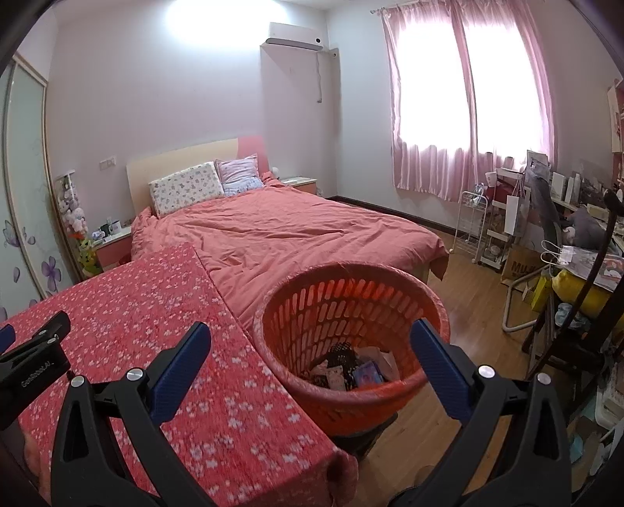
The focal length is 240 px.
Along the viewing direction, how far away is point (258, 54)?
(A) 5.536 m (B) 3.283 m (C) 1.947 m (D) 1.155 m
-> (C)
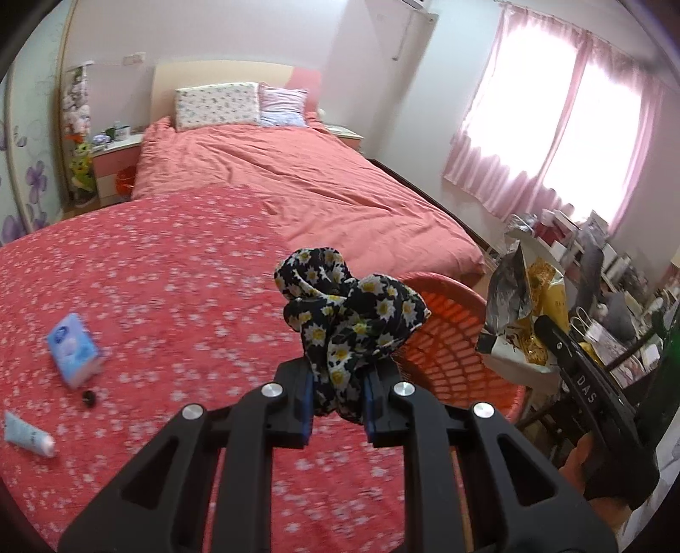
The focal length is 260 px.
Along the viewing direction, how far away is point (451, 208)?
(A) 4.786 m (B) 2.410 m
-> (B)
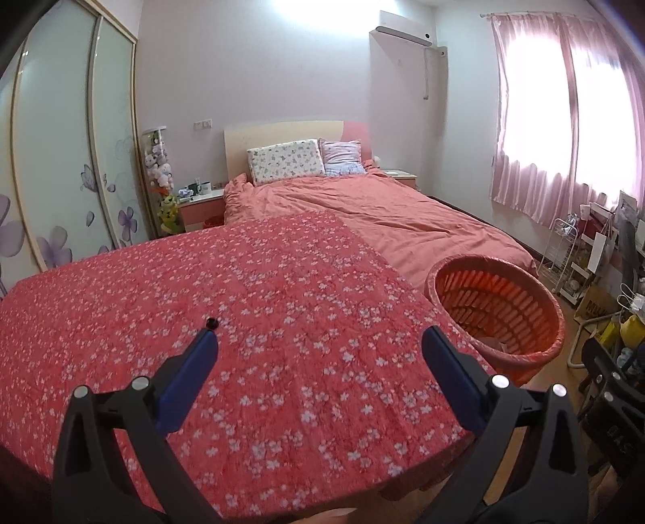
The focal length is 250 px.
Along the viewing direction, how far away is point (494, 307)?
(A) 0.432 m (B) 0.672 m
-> (A)
